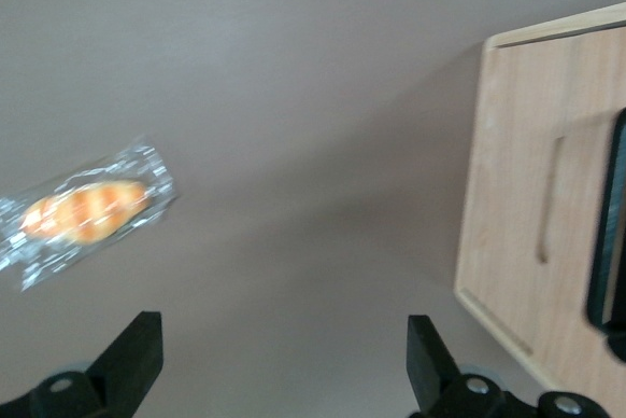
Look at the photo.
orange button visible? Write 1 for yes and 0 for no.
0

